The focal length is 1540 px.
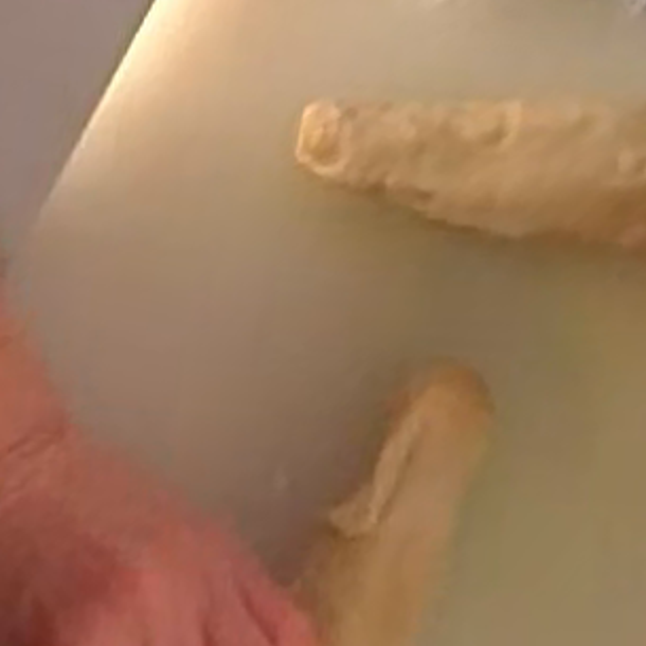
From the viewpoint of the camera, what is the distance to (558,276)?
18.22 inches

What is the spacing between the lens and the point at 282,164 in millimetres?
476

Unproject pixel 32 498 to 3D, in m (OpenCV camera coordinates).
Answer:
(-0.076, 0.046, 0.402)

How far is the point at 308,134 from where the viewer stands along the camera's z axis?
451mm

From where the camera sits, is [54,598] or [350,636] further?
[350,636]

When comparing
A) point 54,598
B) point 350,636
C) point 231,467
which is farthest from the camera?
point 231,467

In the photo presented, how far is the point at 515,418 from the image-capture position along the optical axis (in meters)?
0.463

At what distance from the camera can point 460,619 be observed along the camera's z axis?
1.484 ft

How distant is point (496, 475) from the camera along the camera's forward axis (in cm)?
45.9

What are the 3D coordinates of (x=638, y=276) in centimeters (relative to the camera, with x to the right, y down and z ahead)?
(9.4, -1.4, 46.2)

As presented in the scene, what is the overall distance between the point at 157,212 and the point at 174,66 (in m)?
0.046

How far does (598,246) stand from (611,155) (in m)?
0.031

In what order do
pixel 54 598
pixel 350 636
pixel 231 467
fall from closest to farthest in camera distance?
1. pixel 54 598
2. pixel 350 636
3. pixel 231 467

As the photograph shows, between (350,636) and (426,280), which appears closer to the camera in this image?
(350,636)

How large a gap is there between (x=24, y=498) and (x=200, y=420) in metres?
0.076

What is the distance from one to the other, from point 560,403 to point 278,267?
95 millimetres

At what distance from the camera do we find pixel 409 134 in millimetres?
443

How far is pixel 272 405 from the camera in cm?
46.4

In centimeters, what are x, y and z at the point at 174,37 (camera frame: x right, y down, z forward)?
(-4.7, -9.0, 48.0)

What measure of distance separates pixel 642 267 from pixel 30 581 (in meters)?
0.205

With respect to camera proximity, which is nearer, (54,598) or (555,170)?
(54,598)

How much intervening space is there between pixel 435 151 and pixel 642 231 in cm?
6.8

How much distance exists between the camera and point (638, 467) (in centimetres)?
46.3
